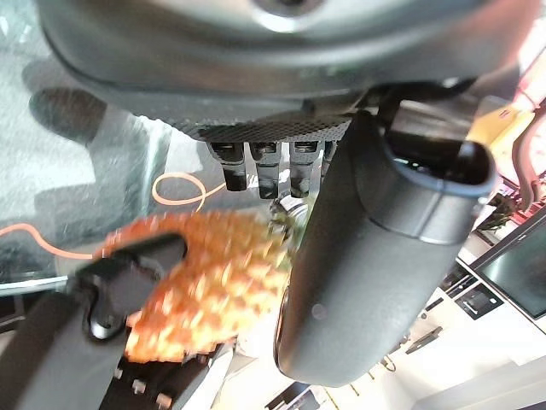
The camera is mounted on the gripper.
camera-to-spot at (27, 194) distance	237 mm
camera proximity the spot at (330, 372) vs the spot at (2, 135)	the spot at (330, 372)
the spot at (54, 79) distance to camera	192 mm
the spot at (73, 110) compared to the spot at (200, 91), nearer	the spot at (200, 91)
